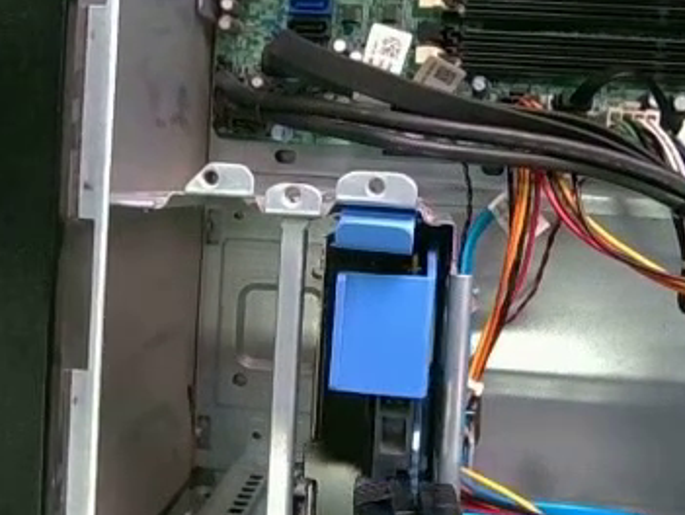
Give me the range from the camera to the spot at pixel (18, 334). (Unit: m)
Roughly 0.158 m
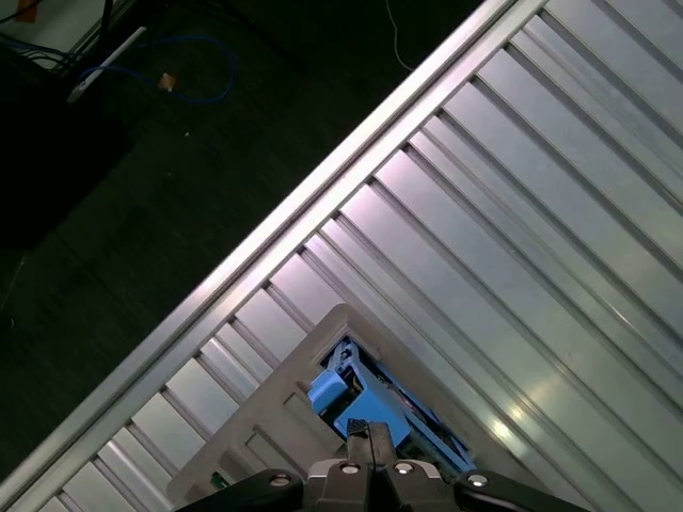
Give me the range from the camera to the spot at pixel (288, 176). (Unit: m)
Roughly 1.177 m
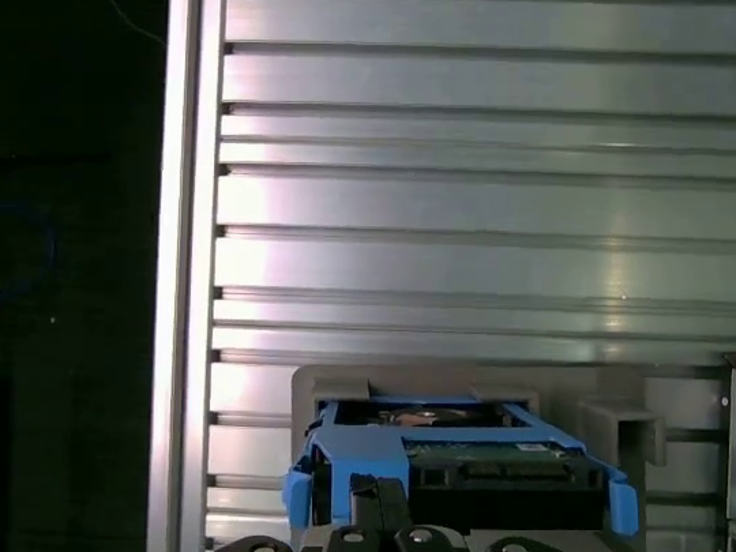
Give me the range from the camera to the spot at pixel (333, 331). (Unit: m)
Roughly 0.341 m
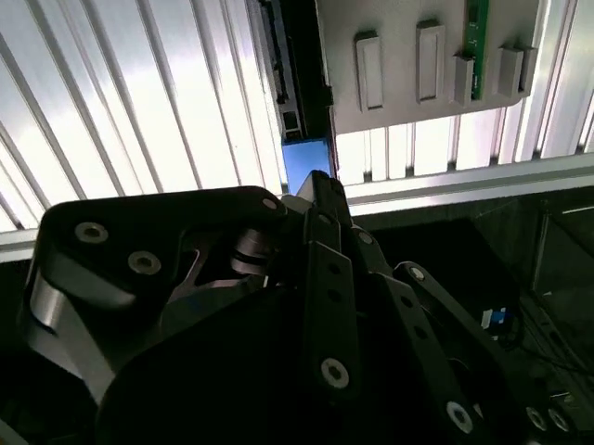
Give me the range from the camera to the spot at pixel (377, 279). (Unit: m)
Roughly 0.102 m
